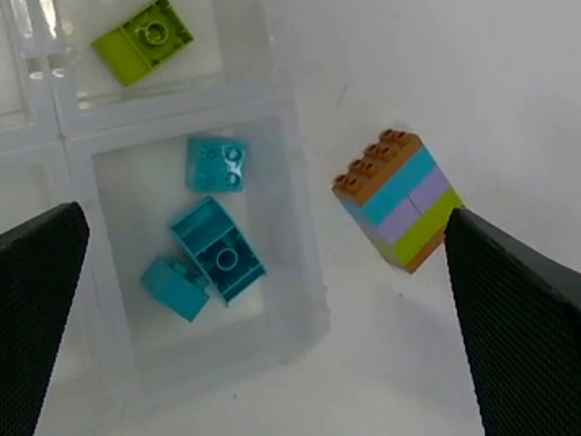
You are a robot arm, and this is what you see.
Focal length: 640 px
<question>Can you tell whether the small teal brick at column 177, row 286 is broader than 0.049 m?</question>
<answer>no</answer>
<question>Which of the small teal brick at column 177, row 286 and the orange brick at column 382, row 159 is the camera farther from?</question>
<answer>orange brick</answer>
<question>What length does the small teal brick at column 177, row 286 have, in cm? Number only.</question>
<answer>4.0</answer>
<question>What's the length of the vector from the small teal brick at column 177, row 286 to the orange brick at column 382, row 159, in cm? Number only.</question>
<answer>16.0</answer>
